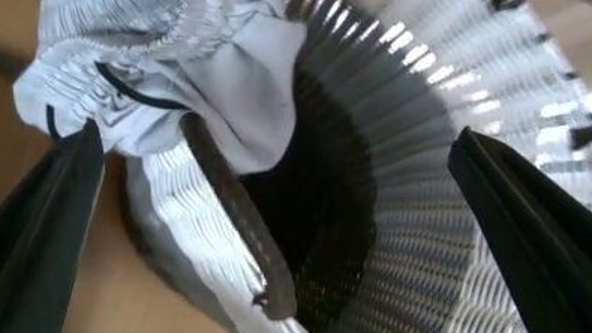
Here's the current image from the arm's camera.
Is the spot at pixel x=498, y=72 at a shallower depth than the spot at pixel x=26, y=23? Answer: Yep.
What's the distance from my viewpoint to the spot at pixel x=9, y=3? Measure in centimeters. Digits only. Answer: 63.3
How far away does the spot at pixel x=531, y=104 sit from the point where this was shot? Measure in centimeters. Digits only. Answer: 48.1
The spot at pixel x=92, y=258 is how far from the camera? Measure in centimeters. Digits only. Answer: 66.0
Please determine how far apart the spot at pixel x=92, y=258 and the spot at pixel x=373, y=294 are. Measure in centimeters. Digits only. Answer: 38.6
